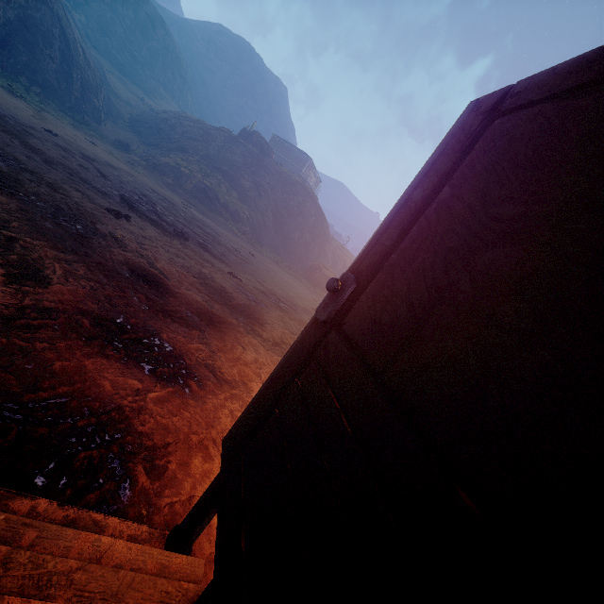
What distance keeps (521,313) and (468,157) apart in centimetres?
81

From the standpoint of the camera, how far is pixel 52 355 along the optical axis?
2762mm

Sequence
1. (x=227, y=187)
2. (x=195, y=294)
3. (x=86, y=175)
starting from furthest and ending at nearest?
(x=227, y=187) > (x=86, y=175) > (x=195, y=294)

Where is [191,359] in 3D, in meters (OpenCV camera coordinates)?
(-1.53, 0.79, 4.17)

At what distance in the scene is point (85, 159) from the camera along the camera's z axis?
11492mm

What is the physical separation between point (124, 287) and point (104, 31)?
57.1m

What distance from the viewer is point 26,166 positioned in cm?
674

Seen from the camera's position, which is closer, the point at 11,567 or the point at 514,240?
the point at 514,240

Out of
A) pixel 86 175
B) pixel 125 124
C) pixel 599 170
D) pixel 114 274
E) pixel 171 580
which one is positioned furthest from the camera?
pixel 125 124

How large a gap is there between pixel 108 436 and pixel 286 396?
1915 millimetres

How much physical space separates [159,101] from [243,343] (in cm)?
5445

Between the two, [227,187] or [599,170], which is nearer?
[599,170]

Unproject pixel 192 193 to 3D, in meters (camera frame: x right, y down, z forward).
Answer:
(-8.14, -8.00, 22.36)

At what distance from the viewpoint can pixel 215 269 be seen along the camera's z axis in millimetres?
9062

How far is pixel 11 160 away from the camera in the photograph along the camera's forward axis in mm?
6488

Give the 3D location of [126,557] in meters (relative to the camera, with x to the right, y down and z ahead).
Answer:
(-0.90, 1.32, 1.56)

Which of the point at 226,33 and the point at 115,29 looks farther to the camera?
the point at 226,33

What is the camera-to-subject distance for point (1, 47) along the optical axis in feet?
55.5

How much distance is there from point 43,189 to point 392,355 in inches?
317

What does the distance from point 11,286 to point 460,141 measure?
13.9 feet

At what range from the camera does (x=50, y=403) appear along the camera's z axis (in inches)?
93.1

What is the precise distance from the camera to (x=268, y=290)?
38.2 ft

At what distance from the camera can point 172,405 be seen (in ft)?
10.4
